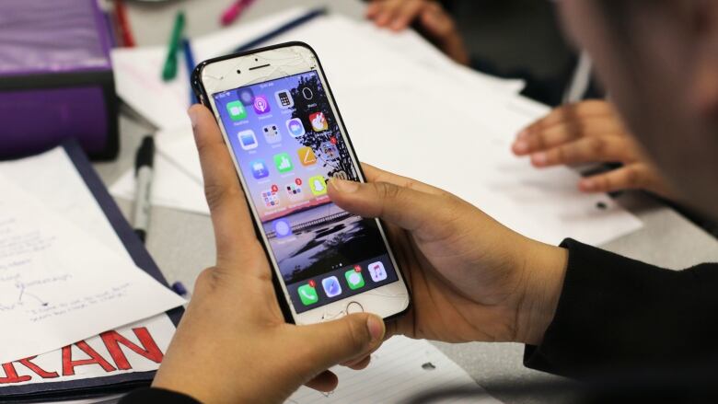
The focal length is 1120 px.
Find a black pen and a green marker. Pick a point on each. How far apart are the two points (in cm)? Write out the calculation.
Black pen: pixel (144, 185), depth ~ 104.8 cm
Green marker: pixel (173, 49), depth ~ 122.5 cm
Offset in the image plane ~ 15.1 cm
Depth offset = 122.5 - 104.8 = 17.7 cm
Straight-line distance = sqrt(offset in the image plane**2 + depth offset**2) = sqrt(15.1**2 + 17.7**2) = 23.3 cm
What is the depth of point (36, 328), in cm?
89.0
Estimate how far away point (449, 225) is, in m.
0.872
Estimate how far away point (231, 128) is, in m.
0.880
